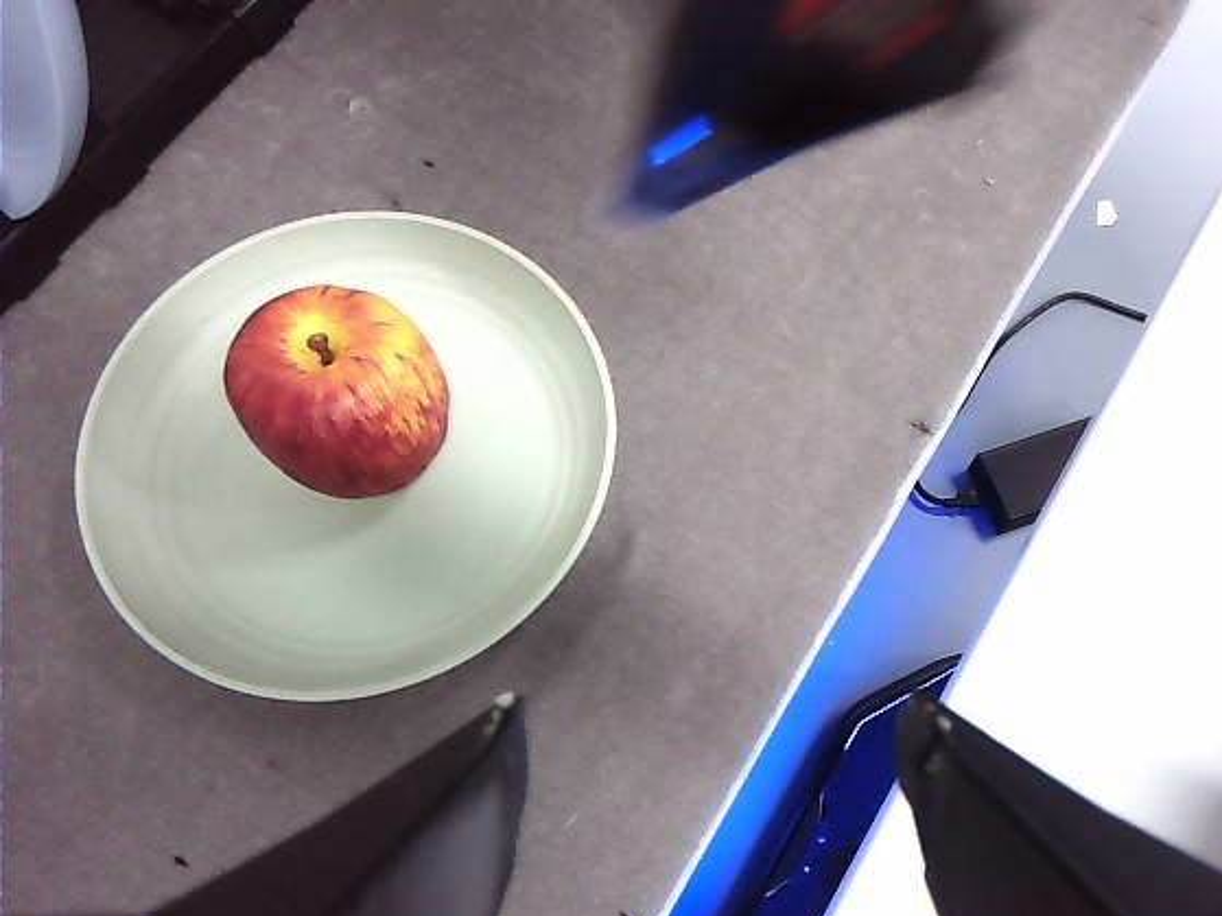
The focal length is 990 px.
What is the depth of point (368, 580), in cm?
38.0
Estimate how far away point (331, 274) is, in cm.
41.3
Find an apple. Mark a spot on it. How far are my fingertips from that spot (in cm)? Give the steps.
Where the fingertips would meet: at (715, 726), depth ≈ 13.3 cm
Apple: at (333, 381), depth ≈ 33.3 cm
Forward = object depth − fingertip depth = 33.3 − 13.3 = 20.0 cm
Right of the fingertips ≈ -12.8 cm
Down from the fingertips ≈ -7.5 cm
Straight-line distance = √(forward² + right² + down²) = √(20.0² + (-12.8)² + (-7.5)²) = 24.9 cm
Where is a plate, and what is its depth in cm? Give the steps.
Location: (285, 591)
Opposite edges: (98, 578), (591, 332)
Size in the image = √((591 − 98)² + (578 − 332)²) = 551 px
Actual size ≈ 20.0 cm
Depth = focal length × actual size / size in the image = 990 × 20.0 / 551 = 35.9 cm
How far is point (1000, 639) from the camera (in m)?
0.37
